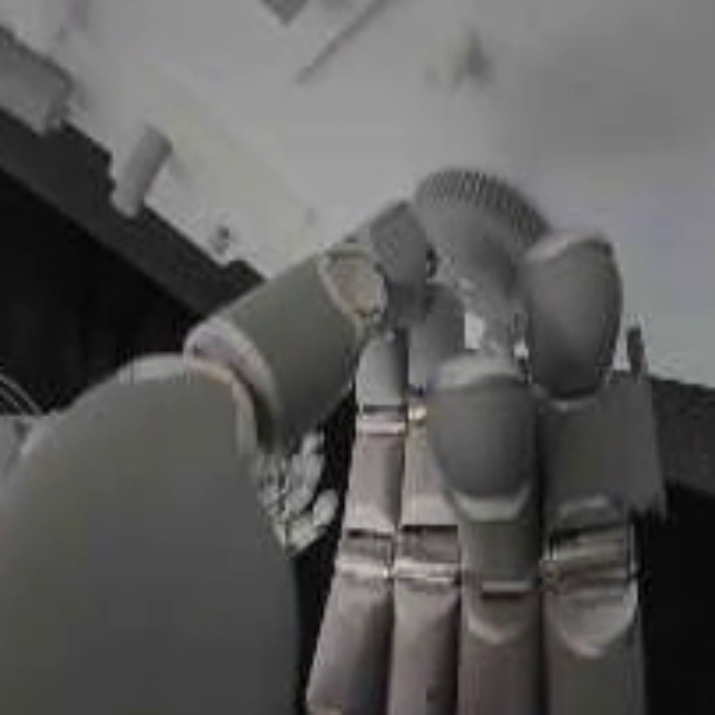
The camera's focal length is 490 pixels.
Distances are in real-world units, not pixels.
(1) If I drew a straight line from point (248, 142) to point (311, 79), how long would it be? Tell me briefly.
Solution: Roughly 6.0 cm in a straight line.
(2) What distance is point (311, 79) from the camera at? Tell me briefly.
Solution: Somewhere near 15.5 cm.
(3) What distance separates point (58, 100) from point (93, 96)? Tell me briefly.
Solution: Close to 2.0 cm.
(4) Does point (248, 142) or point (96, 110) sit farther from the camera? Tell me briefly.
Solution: It would be point (96, 110).
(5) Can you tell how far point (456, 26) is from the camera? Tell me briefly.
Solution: 11.3 cm, roughly.
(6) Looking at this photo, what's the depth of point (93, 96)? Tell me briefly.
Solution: Roughly 23.8 cm from the viewpoint.
